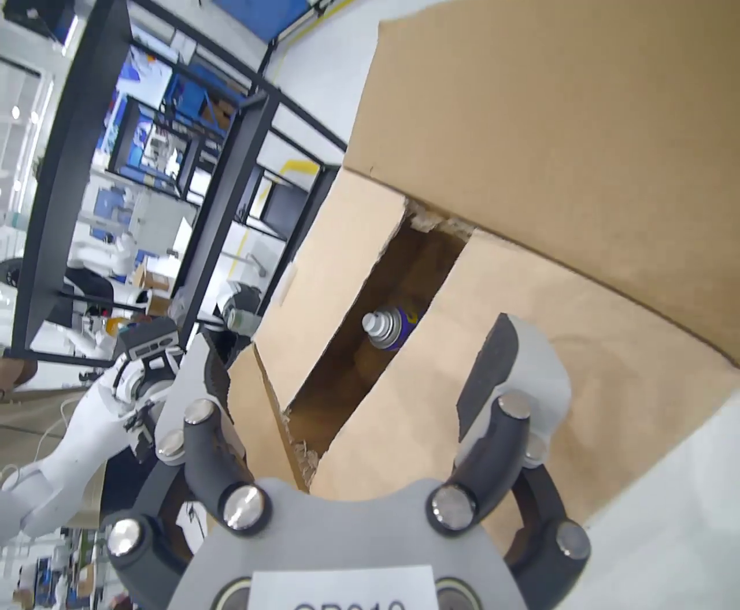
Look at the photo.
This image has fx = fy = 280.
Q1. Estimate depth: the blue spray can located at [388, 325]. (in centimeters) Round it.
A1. Around 26 cm.

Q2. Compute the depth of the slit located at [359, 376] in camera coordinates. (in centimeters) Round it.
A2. Around 40 cm.

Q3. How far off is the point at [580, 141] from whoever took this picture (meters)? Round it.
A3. Around 0.11 m.

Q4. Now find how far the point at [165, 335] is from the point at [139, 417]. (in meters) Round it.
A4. Around 0.11 m.

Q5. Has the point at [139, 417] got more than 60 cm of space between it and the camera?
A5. No.

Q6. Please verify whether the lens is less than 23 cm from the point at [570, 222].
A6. Yes.

